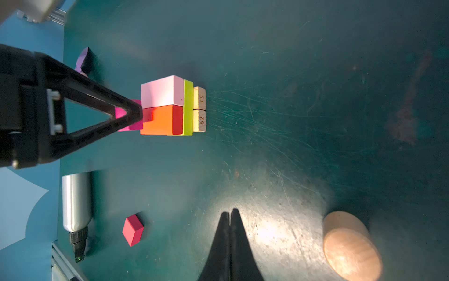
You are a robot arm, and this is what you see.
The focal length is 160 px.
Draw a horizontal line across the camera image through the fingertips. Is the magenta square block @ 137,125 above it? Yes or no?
yes
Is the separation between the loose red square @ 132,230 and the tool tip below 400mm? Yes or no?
yes
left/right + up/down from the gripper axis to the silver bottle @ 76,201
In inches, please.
12.6 to the left and 7.8 down
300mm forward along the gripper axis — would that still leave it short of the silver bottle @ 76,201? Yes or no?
no
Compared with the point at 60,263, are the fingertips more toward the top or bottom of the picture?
top
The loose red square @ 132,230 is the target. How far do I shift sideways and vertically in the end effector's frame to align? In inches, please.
5.8 to the left and 6.3 down
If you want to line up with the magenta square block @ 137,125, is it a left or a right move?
left
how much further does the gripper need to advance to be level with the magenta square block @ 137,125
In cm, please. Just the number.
8.6
